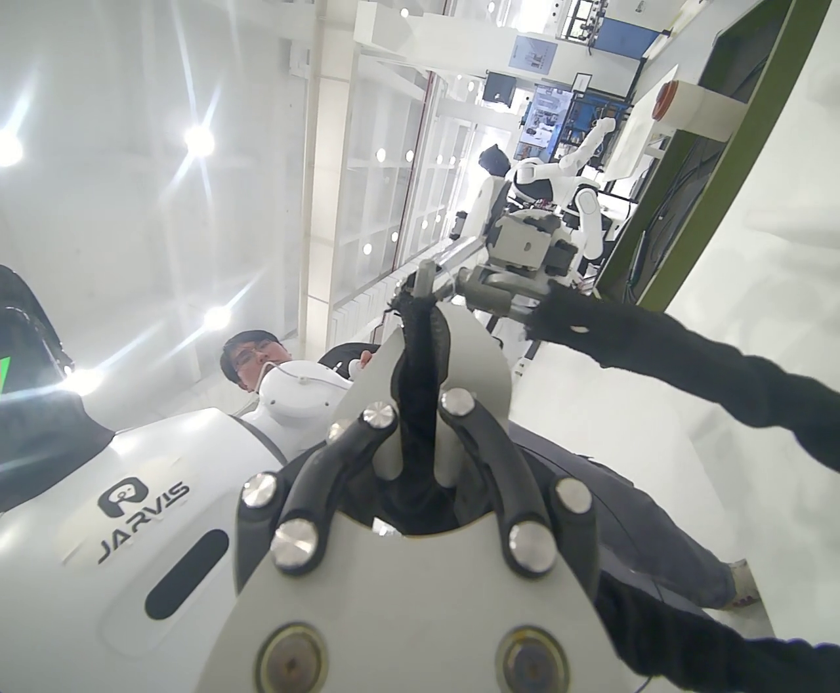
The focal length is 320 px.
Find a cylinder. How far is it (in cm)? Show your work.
Pixel: (686, 107)
Edge pixels: (693, 133), (705, 89)
Apparent size = sqrt((705 - 693)^2 + (133 - 89)^2) = 46 px
Real size ≈ 7.7 cm
Depth = focal length * real size / apparent size = 320 * 7.7 / 46 = 53.6 cm
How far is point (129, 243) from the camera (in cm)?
319.7
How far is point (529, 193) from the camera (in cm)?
214.7
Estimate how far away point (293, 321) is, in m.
5.667
